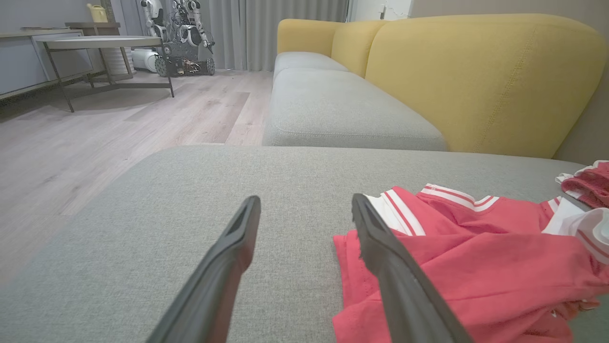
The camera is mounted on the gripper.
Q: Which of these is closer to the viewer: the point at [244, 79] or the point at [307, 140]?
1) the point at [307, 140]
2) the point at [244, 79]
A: 1
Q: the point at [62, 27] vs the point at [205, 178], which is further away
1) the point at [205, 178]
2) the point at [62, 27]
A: 2
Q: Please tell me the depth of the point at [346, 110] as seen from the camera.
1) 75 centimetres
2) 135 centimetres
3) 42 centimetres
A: 1
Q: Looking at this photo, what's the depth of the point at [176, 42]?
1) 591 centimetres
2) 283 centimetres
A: 2
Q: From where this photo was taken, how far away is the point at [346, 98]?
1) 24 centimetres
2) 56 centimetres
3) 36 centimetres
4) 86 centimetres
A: 4
